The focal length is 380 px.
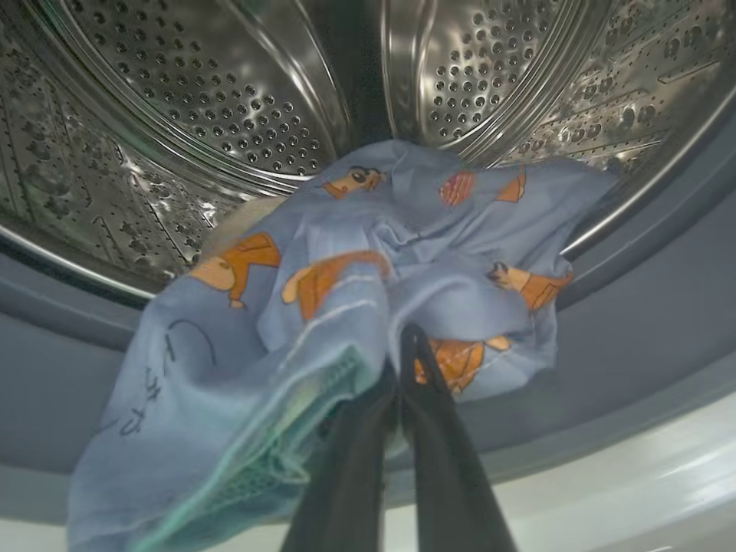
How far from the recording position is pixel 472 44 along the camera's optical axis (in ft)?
1.134

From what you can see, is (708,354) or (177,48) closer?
(708,354)

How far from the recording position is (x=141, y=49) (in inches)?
13.21

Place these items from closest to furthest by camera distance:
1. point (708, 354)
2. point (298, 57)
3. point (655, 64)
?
point (708, 354) → point (655, 64) → point (298, 57)

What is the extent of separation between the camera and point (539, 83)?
0.360 metres

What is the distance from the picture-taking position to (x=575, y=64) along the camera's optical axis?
1.088 feet

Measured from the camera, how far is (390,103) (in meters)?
0.378

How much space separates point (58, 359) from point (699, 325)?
22.1 centimetres

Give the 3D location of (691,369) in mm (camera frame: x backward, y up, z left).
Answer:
(-116, -32, -110)

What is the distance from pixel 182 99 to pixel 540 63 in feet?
1.145

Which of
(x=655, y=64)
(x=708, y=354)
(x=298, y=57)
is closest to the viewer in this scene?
(x=708, y=354)

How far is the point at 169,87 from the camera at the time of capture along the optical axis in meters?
0.358

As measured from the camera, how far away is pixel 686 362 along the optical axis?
0.118 meters

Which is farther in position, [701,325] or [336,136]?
[336,136]

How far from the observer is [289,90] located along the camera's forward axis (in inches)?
14.75

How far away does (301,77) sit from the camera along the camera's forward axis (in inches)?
14.48

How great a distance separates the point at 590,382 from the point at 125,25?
43.0cm

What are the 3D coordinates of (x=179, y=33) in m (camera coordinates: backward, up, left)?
(-0.335, 0.213, 0.165)

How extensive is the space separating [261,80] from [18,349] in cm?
32.1

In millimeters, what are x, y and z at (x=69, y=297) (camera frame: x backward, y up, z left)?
(-141, -8, 105)

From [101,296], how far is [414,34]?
1.081 feet

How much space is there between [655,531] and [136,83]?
1.574 feet

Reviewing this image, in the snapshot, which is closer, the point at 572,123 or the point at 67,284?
the point at 67,284
